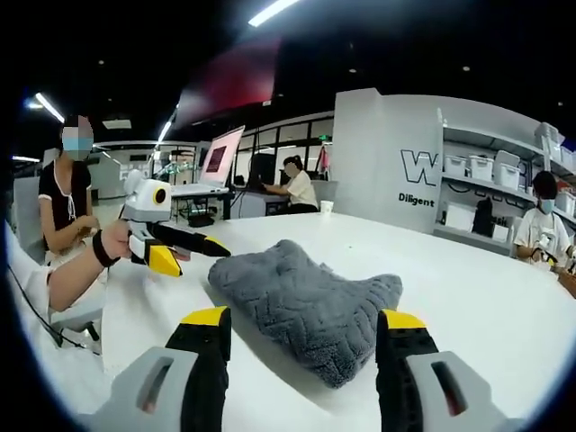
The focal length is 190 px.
Operator: Quick one: how much further out is the spot at 373,210 than the spot at 369,310? (in mm)
Robot: I'd say 2410 mm.
Operator: Estimate how far from the lens the spot at 158,345 is. (in mm)
Robot: I'd estimate 132 mm.
Operator: closer one? the spot at 354,226 / the spot at 454,200
Robot: That would be the spot at 354,226.
Operator: If you stretched a string from the spot at 428,322 straight to the spot at 354,226, how long would it be? (in mm)
Robot: Roughly 687 mm in a straight line.
